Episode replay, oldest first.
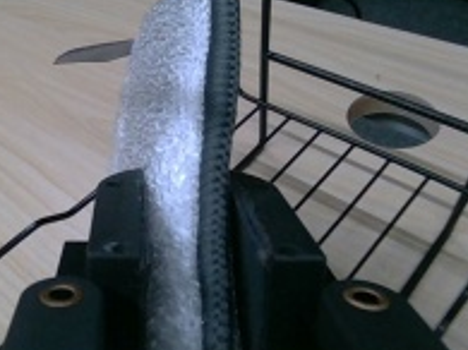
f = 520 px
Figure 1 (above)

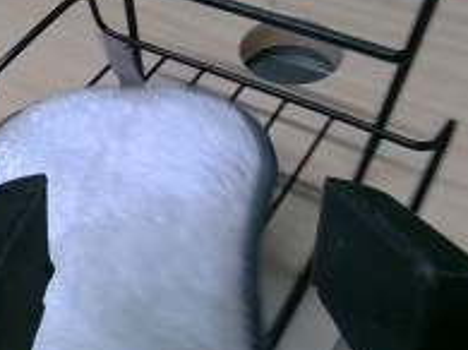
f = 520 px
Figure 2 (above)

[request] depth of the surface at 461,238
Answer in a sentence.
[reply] The depth of the surface at 461,238 is 205 mm.
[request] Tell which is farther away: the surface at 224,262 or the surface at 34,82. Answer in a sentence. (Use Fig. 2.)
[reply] Of the surface at 224,262 and the surface at 34,82, the one with the larger depth is the surface at 34,82.
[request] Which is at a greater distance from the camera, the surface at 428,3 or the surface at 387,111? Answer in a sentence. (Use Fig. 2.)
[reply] Of the surface at 428,3 and the surface at 387,111, the one with the larger depth is the surface at 387,111.
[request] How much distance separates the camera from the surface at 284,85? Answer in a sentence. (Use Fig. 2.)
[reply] Looking through the camera, the surface at 284,85 is about 249 mm away.
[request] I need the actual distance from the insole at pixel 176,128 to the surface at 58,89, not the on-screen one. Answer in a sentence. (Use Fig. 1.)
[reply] The straight-line distance between the insole at pixel 176,128 and the surface at 58,89 is 285 mm.
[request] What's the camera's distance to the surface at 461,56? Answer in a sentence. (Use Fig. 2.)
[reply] The camera is separated from the surface at 461,56 by 261 mm.
